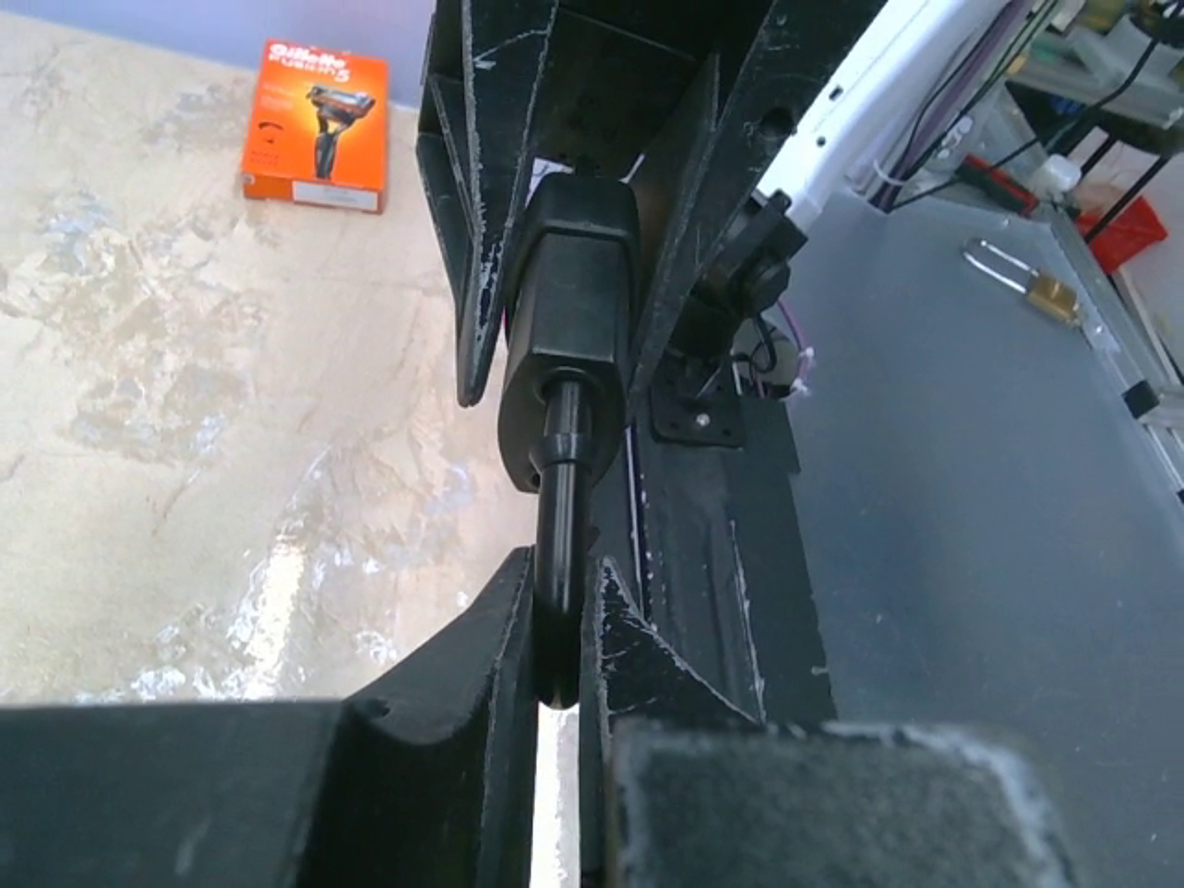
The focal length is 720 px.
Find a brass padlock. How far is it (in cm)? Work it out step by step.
Location: (1046, 295)
Opposite edges: (966, 246), (1080, 312)
Apparent span = sqrt((1080 - 966)^2 + (312 - 246)^2) = 132 px
Actual span: about 13.1 cm
Distance from the camera = focal length * actual span / apparent span = 720 * 13.1 / 132 = 71.5 cm
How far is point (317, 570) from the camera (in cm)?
39.2
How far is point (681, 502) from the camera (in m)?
0.481
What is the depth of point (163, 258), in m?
0.477
